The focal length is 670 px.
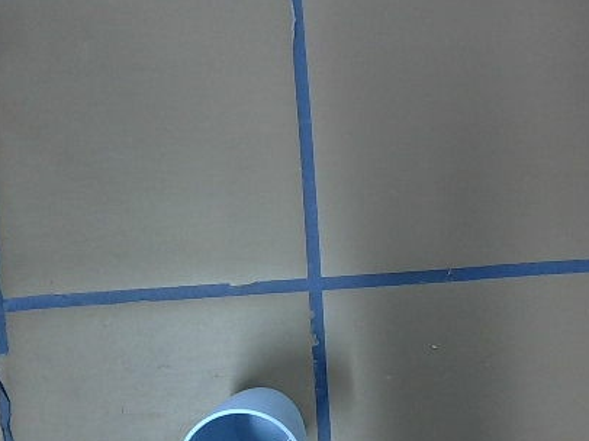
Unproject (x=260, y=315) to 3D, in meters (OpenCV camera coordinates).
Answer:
(-0.026, 0.072, 0.507)

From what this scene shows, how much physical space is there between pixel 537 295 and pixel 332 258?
0.156m

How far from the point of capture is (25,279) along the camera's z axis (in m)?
0.521

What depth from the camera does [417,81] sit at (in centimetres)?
49.8

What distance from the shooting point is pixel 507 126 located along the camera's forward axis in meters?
0.492

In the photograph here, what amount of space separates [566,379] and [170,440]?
0.996 ft

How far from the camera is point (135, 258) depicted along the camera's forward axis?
1.689 feet

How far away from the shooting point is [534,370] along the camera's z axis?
0.490 m

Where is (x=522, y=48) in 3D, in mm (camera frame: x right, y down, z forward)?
(168, -127, 492)

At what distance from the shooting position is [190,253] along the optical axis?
20.14 inches

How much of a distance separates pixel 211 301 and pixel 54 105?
7.33 inches

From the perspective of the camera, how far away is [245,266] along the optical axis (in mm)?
508

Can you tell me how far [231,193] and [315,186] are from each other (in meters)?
0.063

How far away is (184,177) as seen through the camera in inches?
20.15

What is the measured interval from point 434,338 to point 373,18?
0.242 metres

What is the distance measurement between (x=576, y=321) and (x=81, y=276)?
1.224 feet

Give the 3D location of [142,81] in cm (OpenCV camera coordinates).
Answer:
(-11.2, -10.2, 51.4)

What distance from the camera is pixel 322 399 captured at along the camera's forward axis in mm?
503
